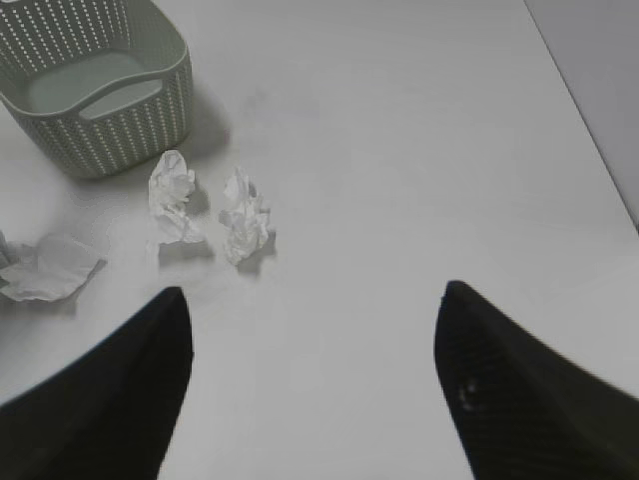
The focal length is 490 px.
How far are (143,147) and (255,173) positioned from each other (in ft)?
0.341

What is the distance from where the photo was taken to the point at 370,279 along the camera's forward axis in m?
0.403

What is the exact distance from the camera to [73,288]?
0.385m

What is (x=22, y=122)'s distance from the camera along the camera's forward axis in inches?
15.20

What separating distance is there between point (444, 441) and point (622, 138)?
335 millimetres

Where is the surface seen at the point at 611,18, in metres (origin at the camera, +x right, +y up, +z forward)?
(0.285, 0.200, 0.485)

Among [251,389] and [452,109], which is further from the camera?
[452,109]

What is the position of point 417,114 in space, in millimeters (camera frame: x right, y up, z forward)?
(104, 116, 529)

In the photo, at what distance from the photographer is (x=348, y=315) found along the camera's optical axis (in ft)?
1.253

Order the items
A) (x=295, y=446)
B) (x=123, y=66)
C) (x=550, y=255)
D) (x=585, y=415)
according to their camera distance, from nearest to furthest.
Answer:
(x=585, y=415) < (x=295, y=446) < (x=550, y=255) < (x=123, y=66)

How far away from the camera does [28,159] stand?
1.554 ft

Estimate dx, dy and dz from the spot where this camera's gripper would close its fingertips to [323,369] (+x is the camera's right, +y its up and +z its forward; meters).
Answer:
(0.003, -0.081, 0.234)

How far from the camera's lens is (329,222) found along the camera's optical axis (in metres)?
0.439

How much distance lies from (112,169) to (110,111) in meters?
0.072

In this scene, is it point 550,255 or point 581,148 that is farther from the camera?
point 581,148

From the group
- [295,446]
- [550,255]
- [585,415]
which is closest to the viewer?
[585,415]

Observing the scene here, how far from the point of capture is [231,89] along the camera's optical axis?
1.796 feet

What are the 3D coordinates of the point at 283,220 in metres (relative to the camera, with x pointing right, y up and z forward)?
(-0.035, 0.001, 0.439)

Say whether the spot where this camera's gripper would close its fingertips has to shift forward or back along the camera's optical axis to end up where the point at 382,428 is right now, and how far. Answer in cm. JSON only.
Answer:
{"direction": "forward", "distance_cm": 21.0}

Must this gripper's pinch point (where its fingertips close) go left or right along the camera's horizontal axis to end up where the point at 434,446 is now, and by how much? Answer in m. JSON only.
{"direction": "right", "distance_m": 0.076}

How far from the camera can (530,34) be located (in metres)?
0.624

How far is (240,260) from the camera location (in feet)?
1.336

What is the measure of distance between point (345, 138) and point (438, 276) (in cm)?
17.9

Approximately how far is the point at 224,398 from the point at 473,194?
283mm

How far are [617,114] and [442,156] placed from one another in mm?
170

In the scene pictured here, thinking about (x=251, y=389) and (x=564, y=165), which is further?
(x=564, y=165)

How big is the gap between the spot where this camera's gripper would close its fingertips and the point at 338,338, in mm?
257
